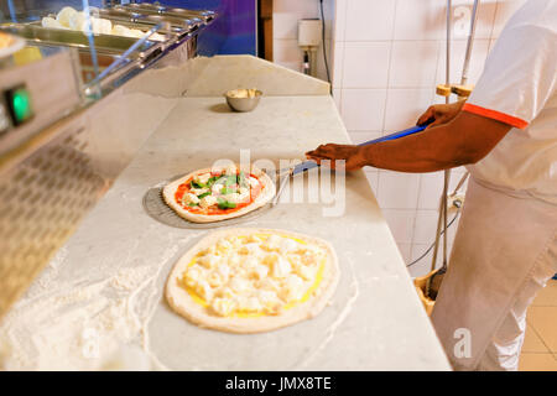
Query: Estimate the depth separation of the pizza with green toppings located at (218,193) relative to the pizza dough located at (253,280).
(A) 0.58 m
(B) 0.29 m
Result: (B)
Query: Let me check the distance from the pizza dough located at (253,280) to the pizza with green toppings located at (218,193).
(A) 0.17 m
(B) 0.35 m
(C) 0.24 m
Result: (B)
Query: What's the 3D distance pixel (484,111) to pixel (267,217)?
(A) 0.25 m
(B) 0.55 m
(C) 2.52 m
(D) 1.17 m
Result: (B)
